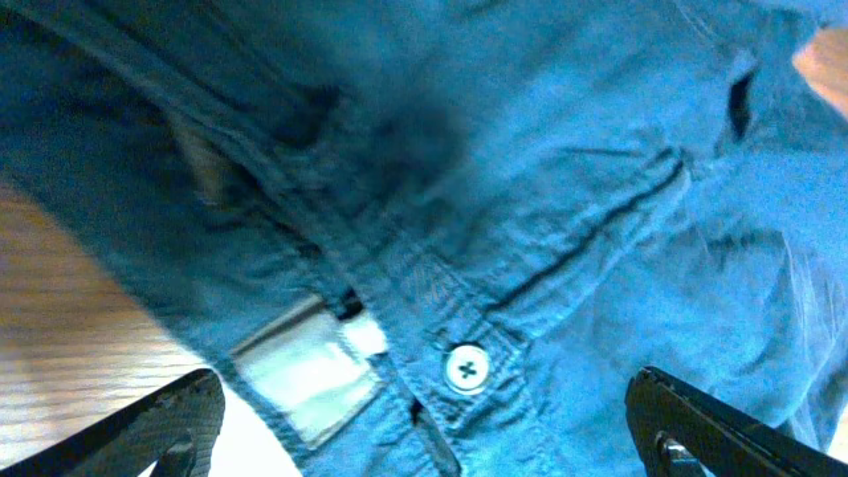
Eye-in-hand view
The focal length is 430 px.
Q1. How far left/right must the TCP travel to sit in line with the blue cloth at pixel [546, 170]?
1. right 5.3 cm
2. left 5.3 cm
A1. 1

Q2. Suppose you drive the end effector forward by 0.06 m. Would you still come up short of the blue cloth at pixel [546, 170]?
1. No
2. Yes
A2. 2

